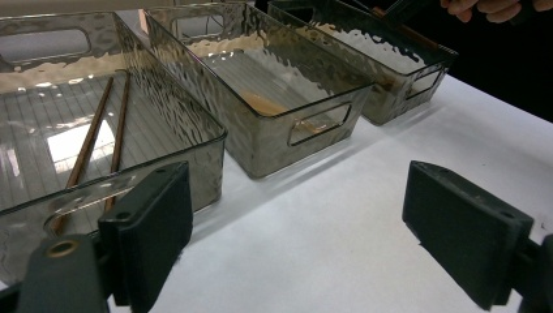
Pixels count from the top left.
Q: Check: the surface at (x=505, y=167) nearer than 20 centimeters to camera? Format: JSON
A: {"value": false}
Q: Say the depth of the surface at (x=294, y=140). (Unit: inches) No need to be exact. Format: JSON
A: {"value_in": 13}
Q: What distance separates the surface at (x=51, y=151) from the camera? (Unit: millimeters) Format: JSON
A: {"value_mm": 262}
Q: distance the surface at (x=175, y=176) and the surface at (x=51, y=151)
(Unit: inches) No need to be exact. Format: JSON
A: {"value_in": 10}
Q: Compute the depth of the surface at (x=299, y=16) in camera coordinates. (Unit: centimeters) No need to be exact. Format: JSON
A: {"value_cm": 52}
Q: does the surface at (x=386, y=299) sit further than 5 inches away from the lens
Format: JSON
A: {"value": true}
